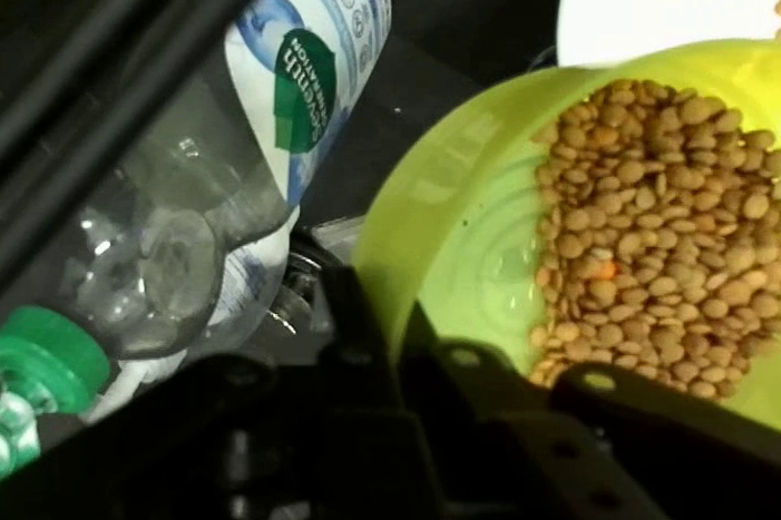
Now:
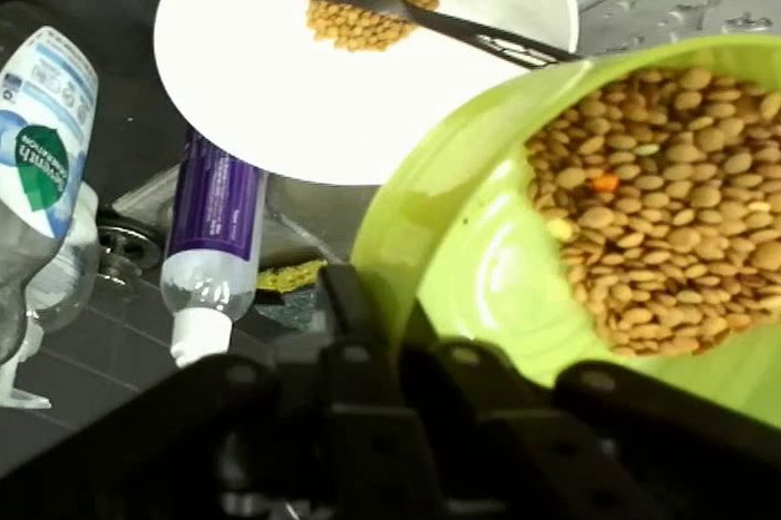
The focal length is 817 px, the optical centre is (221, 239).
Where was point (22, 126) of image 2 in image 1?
[296, 25]
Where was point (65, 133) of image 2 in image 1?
[341, 66]
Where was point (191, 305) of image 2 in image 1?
hidden
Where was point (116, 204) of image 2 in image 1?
[318, 229]
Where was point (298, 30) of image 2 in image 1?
[764, 4]
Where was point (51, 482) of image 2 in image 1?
on the gripper
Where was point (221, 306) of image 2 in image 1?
hidden
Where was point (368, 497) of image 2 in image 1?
on the gripper
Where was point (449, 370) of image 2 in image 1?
on the gripper
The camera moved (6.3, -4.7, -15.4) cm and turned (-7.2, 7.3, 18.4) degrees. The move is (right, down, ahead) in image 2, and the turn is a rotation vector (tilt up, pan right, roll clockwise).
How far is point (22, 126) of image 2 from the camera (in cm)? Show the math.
Same point in image 1: (296, 25)
Lens distortion: small
Corrected for the turn = (296, 25) rotated by (7.2, -7.3, -18.4) degrees = (103, -85)
Disparity in y = -85 - 126 = -211 px
Pixels from centre = -85 - 239 = -324 px
Depth = (focal length * move down - pixels from centre * move ahead) / disparity = (817 * (-4.7) - (-324) * (-15.4)) / (-211) = (-3839.9 - 4989.6) / (-211) = -8829.5 / (-211) = 41.8 cm
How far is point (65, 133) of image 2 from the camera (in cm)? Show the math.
Same point in image 1: (341, 66)
Lens distortion: small
Corrected for the turn = (341, 66) rotated by (7.2, -7.3, -18.4) degrees = (161, -55)
Disparity in y = -55 - 133 = -188 px
Pixels from centre = -55 - 239 = -294 px
Depth = (focal length * move down - pixels from centre * move ahead) / disparity = (817 * (-4.7) - (-294) * (-15.4)) / (-188) = (-3839.9 - 4527.6) / (-188) = -8367.5 / (-188) = 44.5 cm
